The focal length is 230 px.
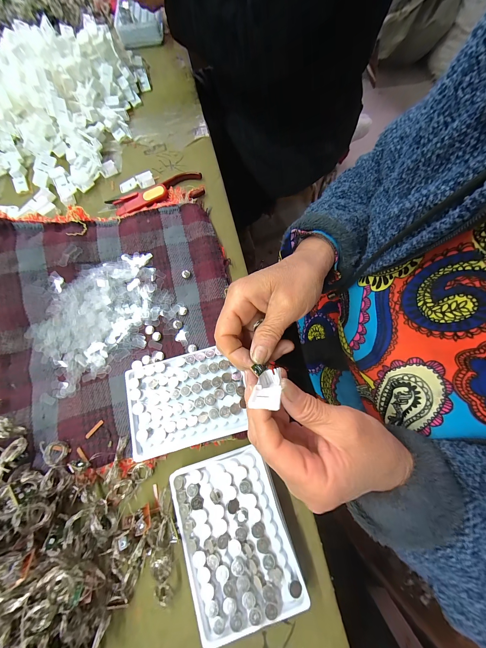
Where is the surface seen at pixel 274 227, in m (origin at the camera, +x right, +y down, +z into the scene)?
(0.167, -0.521, 1.214)

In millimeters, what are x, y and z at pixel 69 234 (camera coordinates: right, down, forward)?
(-230, -119, 299)

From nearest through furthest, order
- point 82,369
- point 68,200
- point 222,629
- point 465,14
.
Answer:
point 222,629 < point 82,369 < point 68,200 < point 465,14

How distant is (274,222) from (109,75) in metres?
0.90

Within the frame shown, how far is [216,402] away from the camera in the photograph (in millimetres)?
241

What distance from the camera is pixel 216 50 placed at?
1.497ft

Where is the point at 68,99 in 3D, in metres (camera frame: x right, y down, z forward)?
(-0.311, -0.400, 0.401)

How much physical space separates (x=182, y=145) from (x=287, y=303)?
15.66 inches

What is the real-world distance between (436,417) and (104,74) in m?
0.72

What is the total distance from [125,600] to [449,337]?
367 mm

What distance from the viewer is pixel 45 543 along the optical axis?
0.666ft

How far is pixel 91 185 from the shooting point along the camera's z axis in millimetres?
367

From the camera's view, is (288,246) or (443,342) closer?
(443,342)

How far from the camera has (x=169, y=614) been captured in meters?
0.21

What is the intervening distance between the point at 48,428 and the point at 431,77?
2744 mm

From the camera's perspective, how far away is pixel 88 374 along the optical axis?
0.853ft

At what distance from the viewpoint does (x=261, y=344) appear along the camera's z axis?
0.19 meters

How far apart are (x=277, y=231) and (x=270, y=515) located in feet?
4.10

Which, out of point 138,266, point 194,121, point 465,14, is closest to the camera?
point 138,266

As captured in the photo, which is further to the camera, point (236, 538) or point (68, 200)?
point (68, 200)

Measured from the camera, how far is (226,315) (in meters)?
0.18

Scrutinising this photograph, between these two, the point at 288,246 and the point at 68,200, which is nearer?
the point at 288,246

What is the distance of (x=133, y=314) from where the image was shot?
279 mm
